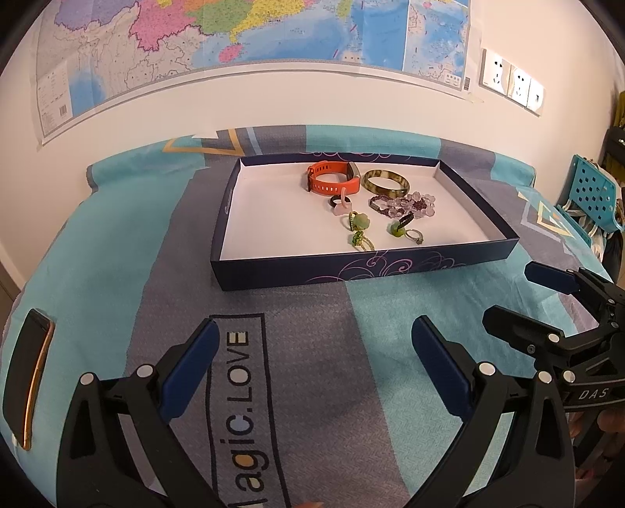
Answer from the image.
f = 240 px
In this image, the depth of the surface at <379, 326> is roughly 6.2 inches.
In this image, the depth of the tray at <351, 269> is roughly 6.8 inches.
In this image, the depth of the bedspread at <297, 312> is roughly 6.4 inches.
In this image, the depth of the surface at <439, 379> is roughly 3.0 inches.
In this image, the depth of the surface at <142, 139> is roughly 12.2 inches.
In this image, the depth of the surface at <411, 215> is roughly 8.6 inches.
